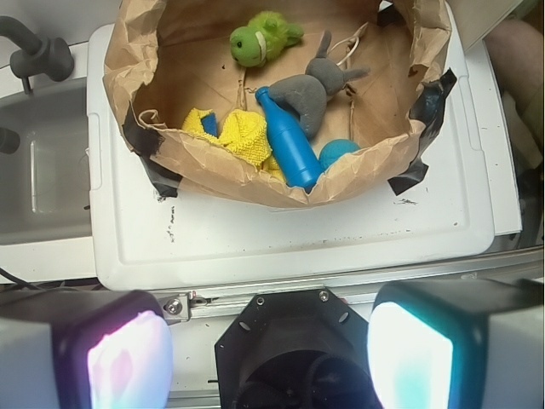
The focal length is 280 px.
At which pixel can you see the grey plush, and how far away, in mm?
(315, 89), 246 mm

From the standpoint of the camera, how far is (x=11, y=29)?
24.5cm

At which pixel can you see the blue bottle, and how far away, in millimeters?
(285, 141), 249 millimeters

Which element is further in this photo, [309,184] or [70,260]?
[70,260]

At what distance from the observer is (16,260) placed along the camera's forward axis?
0.304 meters

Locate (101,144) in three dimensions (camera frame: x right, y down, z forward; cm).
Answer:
(-16.5, -6.7, 28.8)

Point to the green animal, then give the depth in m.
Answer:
[260,41], 0.252 m

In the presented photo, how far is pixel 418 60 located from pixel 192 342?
0.311 metres

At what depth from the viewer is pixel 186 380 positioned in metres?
0.269

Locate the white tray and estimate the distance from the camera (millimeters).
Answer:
(280, 242), 270 millimeters

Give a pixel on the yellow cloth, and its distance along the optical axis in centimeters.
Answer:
(238, 135), 24.3 centimeters

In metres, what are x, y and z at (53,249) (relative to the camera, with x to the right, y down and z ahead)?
(-0.231, 0.045, 0.302)

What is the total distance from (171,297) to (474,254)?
0.301 meters

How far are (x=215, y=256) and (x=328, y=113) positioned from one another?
0.588ft

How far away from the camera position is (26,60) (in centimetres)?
28.1

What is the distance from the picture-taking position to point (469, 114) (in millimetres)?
276

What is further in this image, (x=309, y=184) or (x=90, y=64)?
(x=90, y=64)

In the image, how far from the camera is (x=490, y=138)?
27.5 centimetres

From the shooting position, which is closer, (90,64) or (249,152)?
(249,152)

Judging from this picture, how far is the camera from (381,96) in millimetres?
281

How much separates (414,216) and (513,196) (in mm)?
115

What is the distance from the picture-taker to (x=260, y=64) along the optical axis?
0.281 m

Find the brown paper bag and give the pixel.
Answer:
(256, 175)
